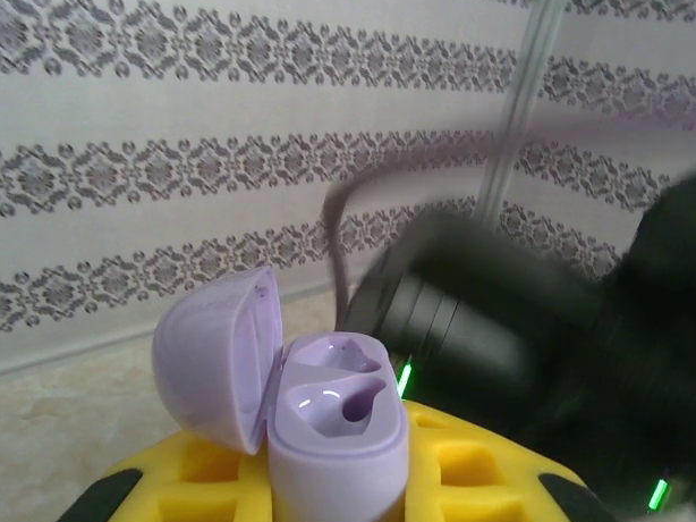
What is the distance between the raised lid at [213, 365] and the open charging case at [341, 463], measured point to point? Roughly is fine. 20 mm
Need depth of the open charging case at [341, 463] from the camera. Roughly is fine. 54 mm
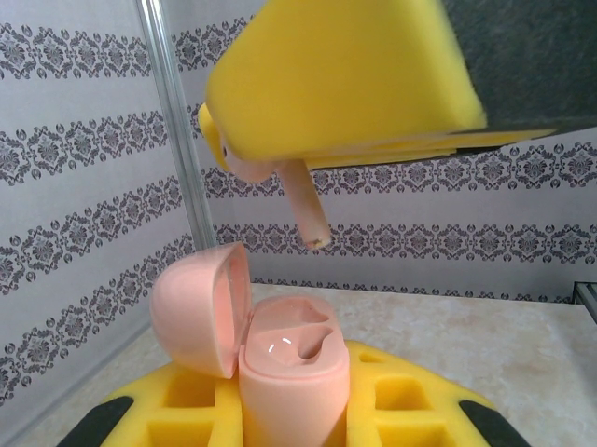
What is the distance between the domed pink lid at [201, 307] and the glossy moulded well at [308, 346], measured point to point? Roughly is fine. 23 mm
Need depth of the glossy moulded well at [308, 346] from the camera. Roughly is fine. 71 mm
